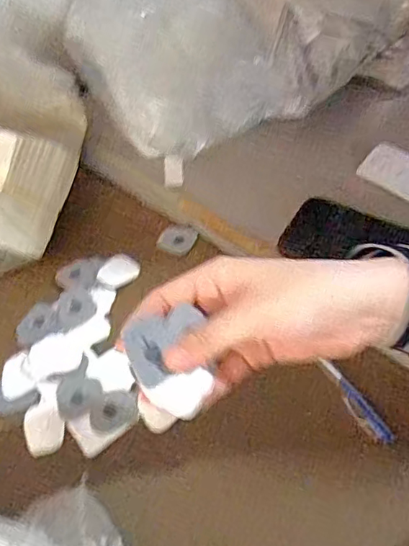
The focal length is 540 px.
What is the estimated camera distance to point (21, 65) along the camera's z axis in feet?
1.764

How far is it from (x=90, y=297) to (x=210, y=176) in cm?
17.8

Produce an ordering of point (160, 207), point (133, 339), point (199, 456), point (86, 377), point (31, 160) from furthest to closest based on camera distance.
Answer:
point (160, 207), point (31, 160), point (86, 377), point (199, 456), point (133, 339)

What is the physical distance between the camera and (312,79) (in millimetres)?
474

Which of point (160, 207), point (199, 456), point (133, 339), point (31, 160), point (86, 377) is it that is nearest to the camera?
point (133, 339)

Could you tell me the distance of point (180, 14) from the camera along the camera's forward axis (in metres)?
0.562

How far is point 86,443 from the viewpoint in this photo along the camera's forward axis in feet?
1.378

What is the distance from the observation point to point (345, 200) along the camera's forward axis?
21.50 inches

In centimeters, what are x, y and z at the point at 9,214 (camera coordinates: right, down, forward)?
(-18.2, -5.5, 49.4)

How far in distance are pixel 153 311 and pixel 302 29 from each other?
0.316 m

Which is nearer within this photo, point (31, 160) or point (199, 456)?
point (199, 456)

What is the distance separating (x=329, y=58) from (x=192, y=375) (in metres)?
0.321

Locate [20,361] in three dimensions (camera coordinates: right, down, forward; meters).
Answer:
(-0.159, 0.077, 0.465)

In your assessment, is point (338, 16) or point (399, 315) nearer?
point (399, 315)

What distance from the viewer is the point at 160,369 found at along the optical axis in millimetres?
304

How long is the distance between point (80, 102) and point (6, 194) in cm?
16.8

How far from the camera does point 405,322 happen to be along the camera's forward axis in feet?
1.054

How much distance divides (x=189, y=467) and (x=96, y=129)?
0.396m

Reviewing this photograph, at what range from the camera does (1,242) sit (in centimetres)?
49.4

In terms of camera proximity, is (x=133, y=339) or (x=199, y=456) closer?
(x=133, y=339)

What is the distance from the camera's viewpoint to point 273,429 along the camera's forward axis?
1.362 feet

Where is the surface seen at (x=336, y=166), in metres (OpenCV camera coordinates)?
(0.139, -0.113, 0.571)

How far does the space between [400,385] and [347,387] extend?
0.040 m
